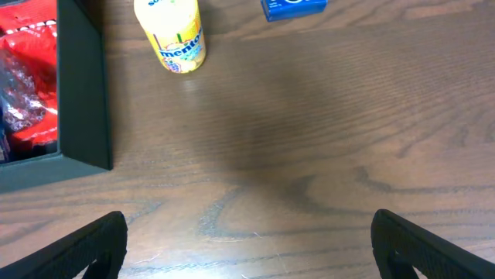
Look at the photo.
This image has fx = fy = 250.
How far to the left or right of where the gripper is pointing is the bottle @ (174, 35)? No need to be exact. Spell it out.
Left by sixty-six millimetres.
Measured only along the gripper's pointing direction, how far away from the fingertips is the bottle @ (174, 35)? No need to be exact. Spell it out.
One hundred seventy-seven millimetres.
